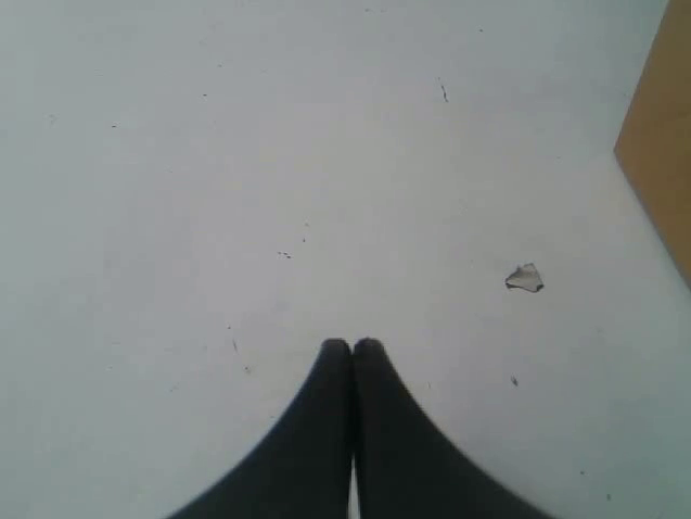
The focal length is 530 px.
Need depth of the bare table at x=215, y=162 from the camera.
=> Approx. 40.1 cm
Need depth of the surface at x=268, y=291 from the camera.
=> Approx. 30.9 cm
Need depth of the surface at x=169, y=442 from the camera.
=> Approx. 24.7 cm
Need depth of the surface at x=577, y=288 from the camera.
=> Approx. 30.6 cm
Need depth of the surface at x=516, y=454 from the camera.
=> Approx. 24.0 cm
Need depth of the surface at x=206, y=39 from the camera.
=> Approx. 55.9 cm
